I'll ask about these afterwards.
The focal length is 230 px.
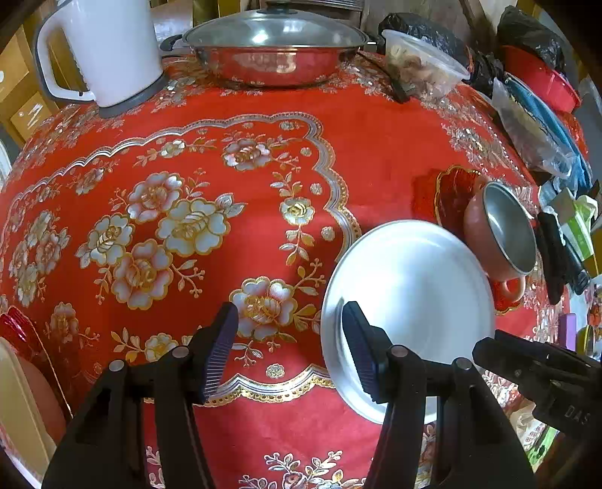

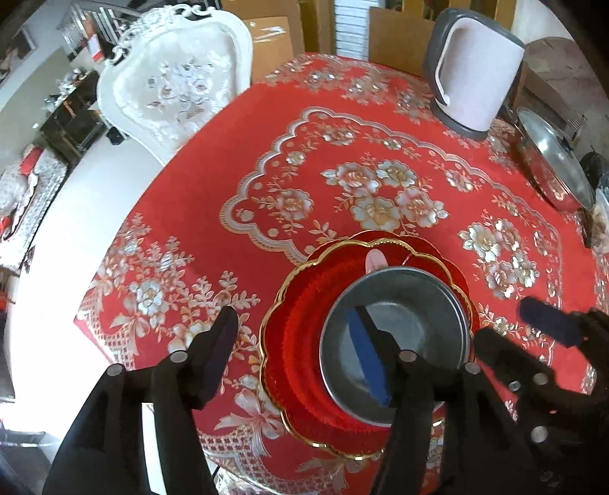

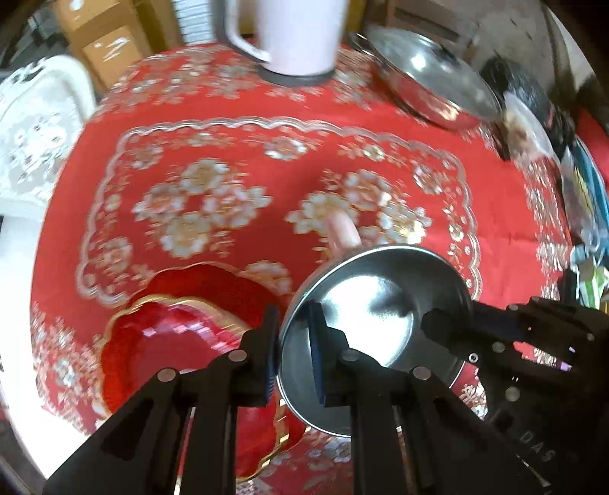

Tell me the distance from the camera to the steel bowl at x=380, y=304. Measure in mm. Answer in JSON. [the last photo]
{"answer_mm": 130}
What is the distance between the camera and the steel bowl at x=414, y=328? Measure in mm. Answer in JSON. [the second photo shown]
{"answer_mm": 157}
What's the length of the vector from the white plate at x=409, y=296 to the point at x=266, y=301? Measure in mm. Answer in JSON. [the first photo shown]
{"answer_mm": 105}
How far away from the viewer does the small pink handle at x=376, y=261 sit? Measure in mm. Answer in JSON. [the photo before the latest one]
{"answer_mm": 158}
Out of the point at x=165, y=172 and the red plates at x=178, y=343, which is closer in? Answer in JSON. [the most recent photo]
{"answer": "red plates at x=178, y=343"}
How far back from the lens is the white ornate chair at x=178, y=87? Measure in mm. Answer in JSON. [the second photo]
{"answer_mm": 520}
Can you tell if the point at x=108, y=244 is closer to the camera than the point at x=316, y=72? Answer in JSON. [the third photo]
{"answer": true}
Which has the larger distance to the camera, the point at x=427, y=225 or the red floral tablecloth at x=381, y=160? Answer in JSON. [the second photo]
{"answer": "red floral tablecloth at x=381, y=160"}
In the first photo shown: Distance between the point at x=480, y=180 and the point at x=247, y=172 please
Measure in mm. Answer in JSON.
{"answer_mm": 256}
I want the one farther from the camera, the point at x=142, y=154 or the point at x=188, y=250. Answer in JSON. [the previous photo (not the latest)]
{"answer": "point at x=142, y=154"}
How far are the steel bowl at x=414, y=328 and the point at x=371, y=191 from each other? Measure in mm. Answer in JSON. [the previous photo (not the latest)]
{"answer_mm": 188}
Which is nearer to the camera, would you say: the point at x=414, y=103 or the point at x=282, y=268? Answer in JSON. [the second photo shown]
{"answer": "point at x=282, y=268"}
